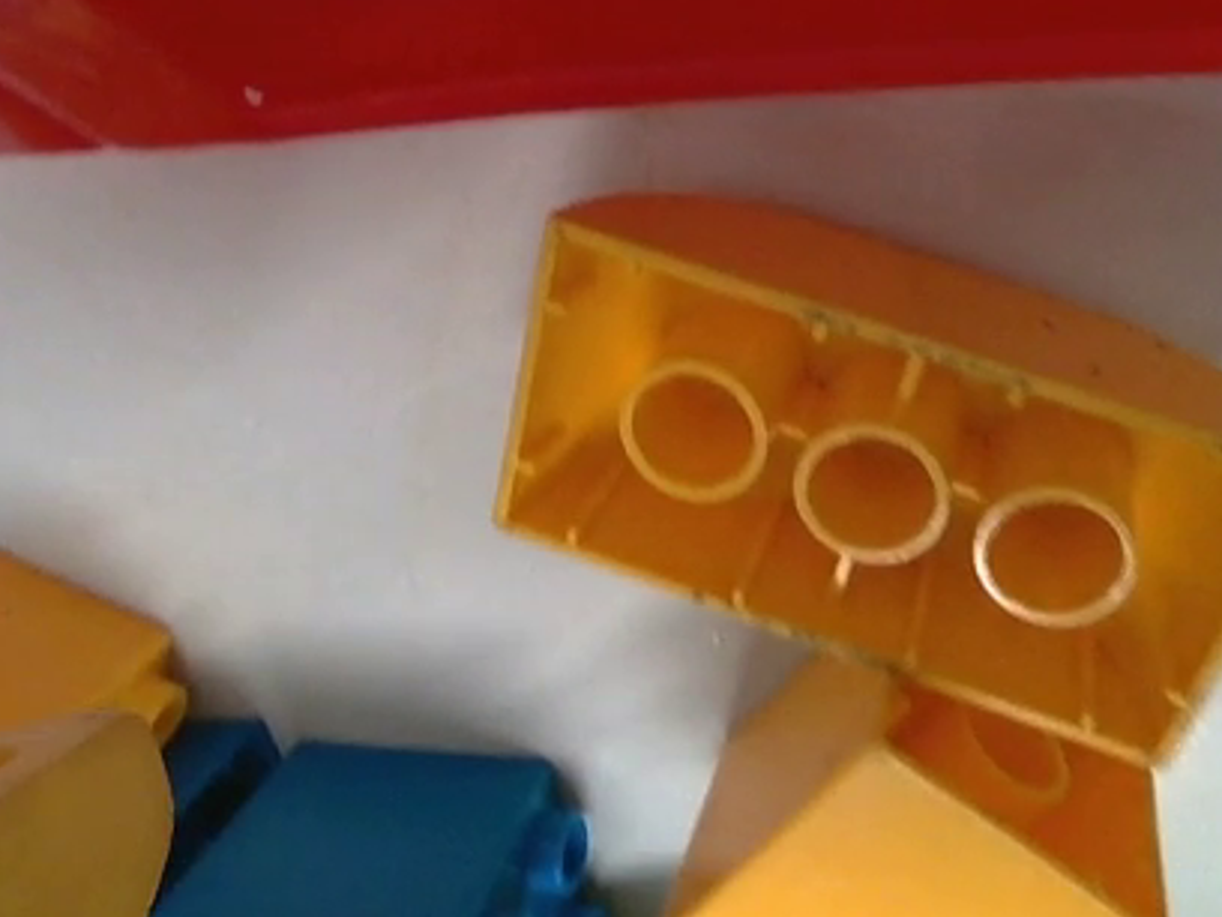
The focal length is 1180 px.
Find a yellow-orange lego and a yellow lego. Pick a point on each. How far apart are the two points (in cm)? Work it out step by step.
Yellow-orange lego: pixel (920, 882), depth ~ 10.3 cm
Yellow lego: pixel (861, 442), depth ~ 10.6 cm
Offset in the image plane ~ 3.9 cm
Depth offset = 10.6 - 10.3 = 0.3 cm
Straight-line distance = sqrt(offset in the image plane**2 + depth offset**2) = sqrt(3.9**2 + 0.3**2) = 3.9 cm
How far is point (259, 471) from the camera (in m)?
0.144
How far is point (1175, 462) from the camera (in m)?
0.101
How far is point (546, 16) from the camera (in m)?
0.111
